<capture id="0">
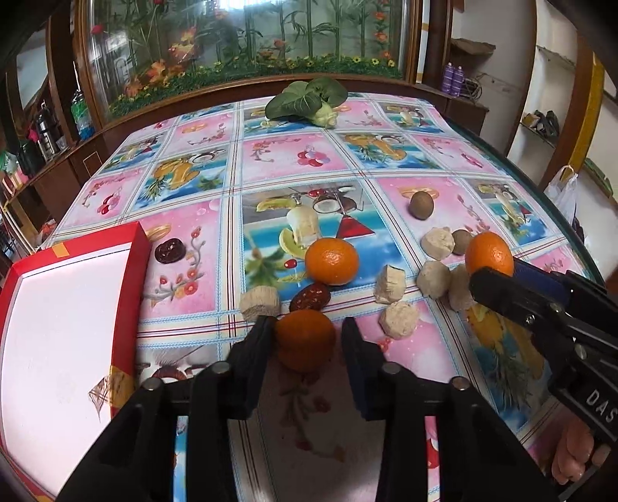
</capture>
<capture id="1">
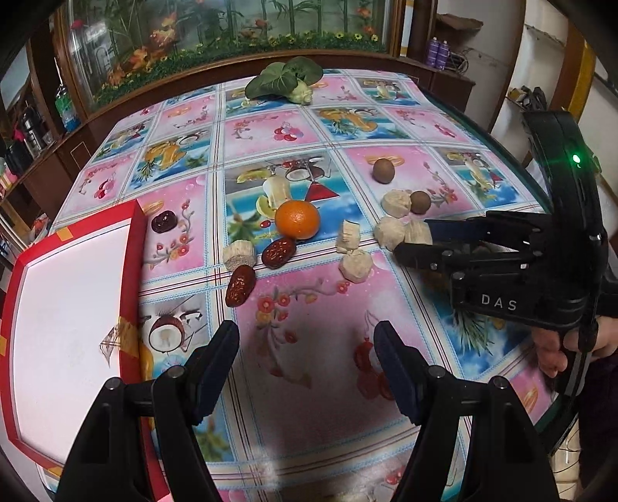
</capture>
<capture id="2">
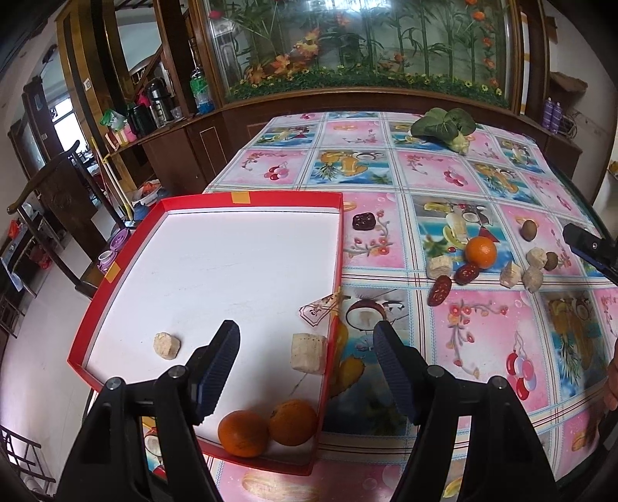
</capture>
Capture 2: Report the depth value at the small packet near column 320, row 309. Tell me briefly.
The small packet near column 320, row 309 sits about 167 millimeters away.
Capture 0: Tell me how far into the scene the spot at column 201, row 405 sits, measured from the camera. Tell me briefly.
The depth is 58 millimeters.
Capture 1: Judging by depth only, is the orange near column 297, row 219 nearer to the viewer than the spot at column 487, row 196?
yes
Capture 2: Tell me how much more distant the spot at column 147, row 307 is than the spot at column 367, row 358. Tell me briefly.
Roughly 42 millimeters farther from the camera.
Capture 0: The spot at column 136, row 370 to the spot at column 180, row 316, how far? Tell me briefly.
Best guess: 53 millimeters.
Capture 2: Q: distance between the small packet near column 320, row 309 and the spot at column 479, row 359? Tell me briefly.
Roughly 140 millimeters in a straight line.
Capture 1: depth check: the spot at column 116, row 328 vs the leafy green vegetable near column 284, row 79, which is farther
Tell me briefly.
Farther: the leafy green vegetable near column 284, row 79
